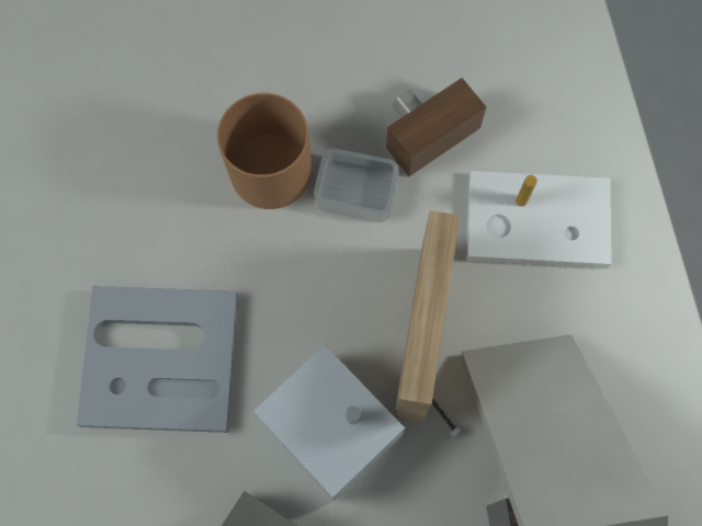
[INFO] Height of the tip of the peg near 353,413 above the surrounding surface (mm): 26
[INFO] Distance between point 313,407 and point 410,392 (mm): 103
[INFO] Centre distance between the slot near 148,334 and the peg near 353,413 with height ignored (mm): 219
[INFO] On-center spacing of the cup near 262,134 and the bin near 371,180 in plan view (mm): 92
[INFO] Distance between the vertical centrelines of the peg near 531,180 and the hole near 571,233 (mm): 60
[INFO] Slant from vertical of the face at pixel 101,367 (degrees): 90
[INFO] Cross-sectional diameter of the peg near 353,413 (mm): 13
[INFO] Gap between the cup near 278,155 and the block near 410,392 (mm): 134
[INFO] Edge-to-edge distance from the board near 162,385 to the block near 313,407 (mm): 29
